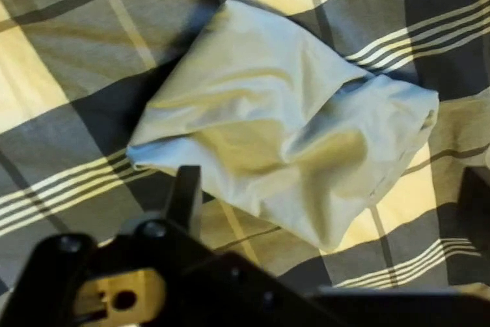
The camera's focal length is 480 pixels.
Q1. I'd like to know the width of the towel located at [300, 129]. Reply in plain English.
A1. Just about 173 millimetres.

